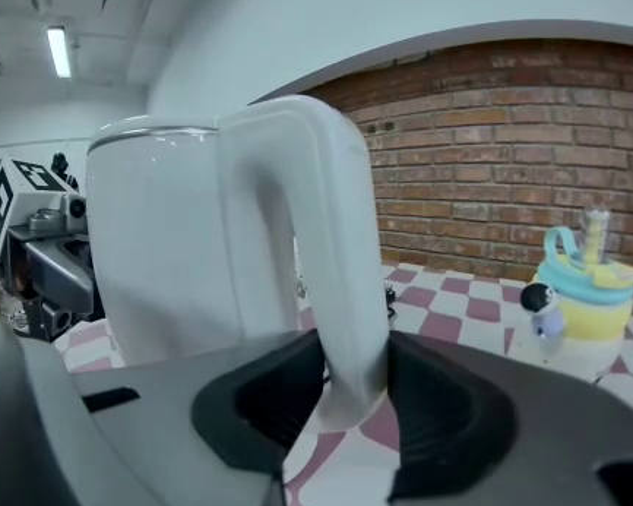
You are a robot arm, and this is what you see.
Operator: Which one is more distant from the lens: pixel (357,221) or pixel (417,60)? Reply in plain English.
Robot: Of pixel (357,221) and pixel (417,60), the one farther from the camera is pixel (417,60).
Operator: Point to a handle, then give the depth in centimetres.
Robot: (322,250), 8.4 cm
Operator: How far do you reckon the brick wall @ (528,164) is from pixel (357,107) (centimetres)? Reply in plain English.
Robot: The segment joining the brick wall @ (528,164) and pixel (357,107) has a length of 62.3 cm.
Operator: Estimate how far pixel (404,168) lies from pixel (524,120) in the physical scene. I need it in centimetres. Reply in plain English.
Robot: Measured in 3D, the distance from pixel (524,120) to pixel (404,168) is 40.4 cm.
